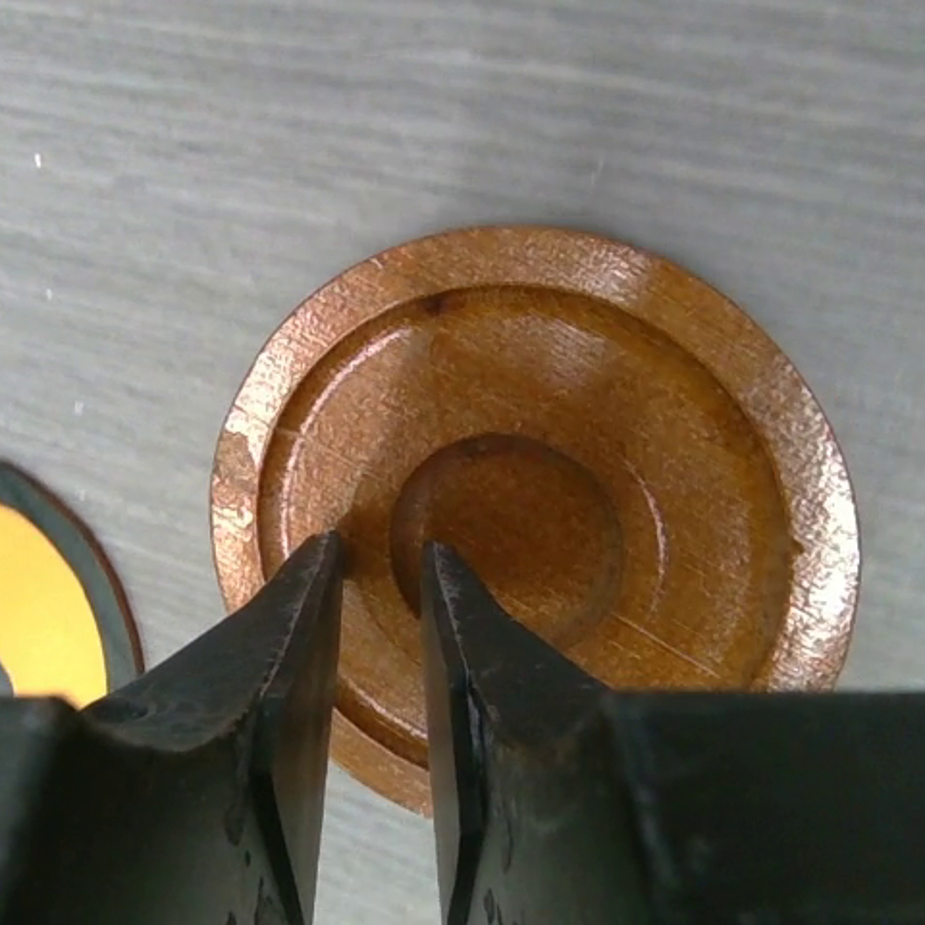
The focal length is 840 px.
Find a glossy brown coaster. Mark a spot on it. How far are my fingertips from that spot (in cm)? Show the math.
Where the fingertips would meet: pixel (375, 560), depth ≈ 14.9 cm
Glossy brown coaster: pixel (521, 399), depth ≈ 13.6 cm
Ahead = object depth - fingertip depth = 13.6 - 14.9 = -1.3 cm
Right of the fingertips ≈ 2.4 cm
Down from the fingertips ≈ -2.8 cm
Straight-line distance = √(ahead² + right² + down²) = √((-1.3)² + 2.4² + (-2.8)²) = 3.9 cm
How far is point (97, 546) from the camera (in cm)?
18.0
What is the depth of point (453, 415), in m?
0.140
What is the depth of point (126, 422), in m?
0.170
